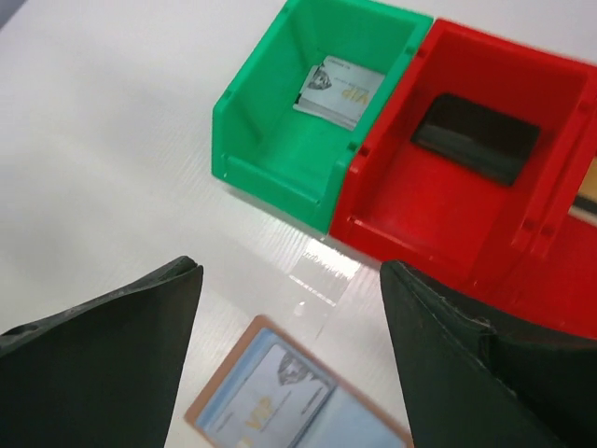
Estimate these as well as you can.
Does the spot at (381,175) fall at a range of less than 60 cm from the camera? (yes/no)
yes
